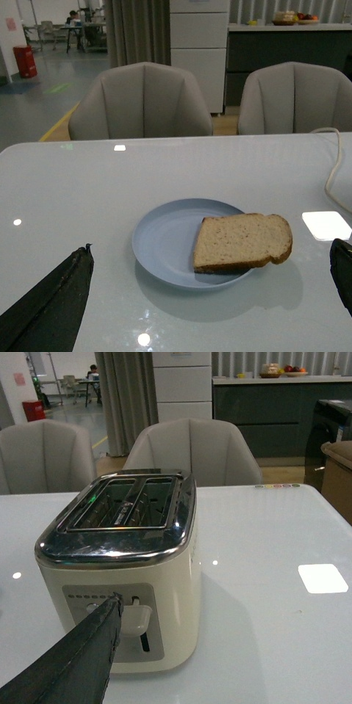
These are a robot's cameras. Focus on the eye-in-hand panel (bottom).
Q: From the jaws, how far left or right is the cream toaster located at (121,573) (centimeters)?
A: 8.3 cm left
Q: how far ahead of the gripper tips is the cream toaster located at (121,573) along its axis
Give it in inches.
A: ~5.0 in
